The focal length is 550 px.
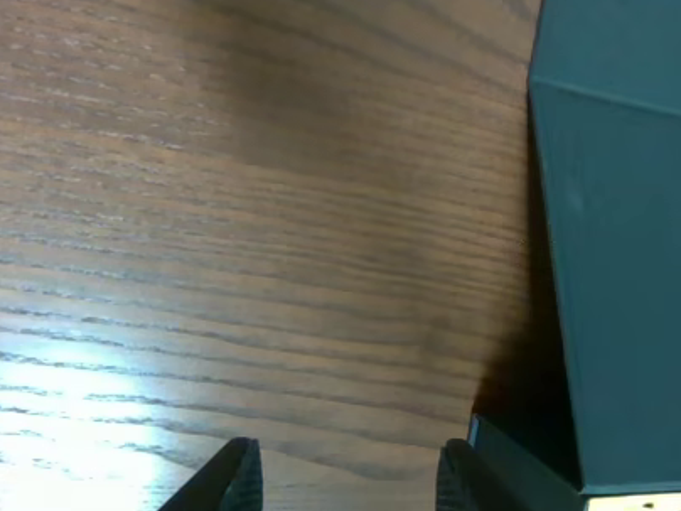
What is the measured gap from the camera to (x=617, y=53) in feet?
0.884

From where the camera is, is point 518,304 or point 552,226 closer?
point 552,226

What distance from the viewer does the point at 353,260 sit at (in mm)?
247

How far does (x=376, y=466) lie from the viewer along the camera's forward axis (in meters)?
0.265

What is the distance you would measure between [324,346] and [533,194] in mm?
126

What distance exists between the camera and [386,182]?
246 millimetres

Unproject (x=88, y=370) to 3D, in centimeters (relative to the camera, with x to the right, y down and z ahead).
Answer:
(-10.3, 4.7, 22.2)

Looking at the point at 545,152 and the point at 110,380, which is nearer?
the point at 110,380

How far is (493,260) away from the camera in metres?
0.267

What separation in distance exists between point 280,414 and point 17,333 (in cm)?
11.3

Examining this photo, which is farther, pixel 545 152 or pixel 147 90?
pixel 545 152

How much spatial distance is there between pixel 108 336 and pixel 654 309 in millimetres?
231

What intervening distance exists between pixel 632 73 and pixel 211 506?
0.951 ft

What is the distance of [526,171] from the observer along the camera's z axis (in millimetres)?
265

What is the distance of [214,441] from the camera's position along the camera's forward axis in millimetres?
241

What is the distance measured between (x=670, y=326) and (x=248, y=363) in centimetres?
18.4

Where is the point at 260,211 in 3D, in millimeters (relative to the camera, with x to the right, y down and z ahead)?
(-34, -18, 232)

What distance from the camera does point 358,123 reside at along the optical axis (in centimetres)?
23.9

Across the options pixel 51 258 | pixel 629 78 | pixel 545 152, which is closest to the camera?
pixel 51 258

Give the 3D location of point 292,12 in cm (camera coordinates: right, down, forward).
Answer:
(-1.9, -9.8, 22.4)

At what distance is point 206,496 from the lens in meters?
0.069

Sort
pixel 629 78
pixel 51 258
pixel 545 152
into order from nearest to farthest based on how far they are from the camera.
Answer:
pixel 51 258
pixel 545 152
pixel 629 78

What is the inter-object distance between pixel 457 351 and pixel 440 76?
0.130m
